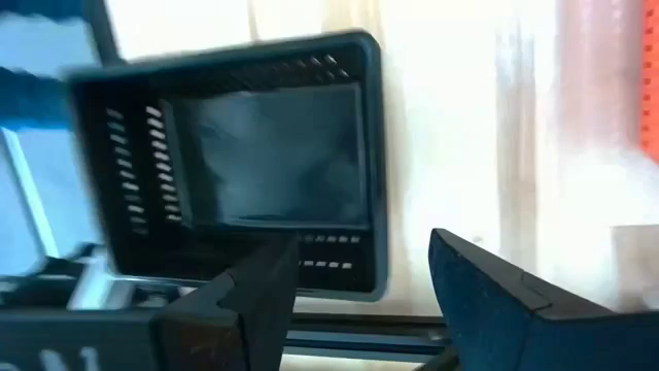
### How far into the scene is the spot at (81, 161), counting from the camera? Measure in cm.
17.1 cm from the camera.

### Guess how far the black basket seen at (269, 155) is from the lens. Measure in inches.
Roughly 8.2 in.

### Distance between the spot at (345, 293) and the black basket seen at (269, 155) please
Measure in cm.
Estimated: 9.9 cm.

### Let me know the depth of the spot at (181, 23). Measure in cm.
About 20.8 cm from the camera.

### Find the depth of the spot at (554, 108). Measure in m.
The camera is 0.168 m from the spot at (554, 108).

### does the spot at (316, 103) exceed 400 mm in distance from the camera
No

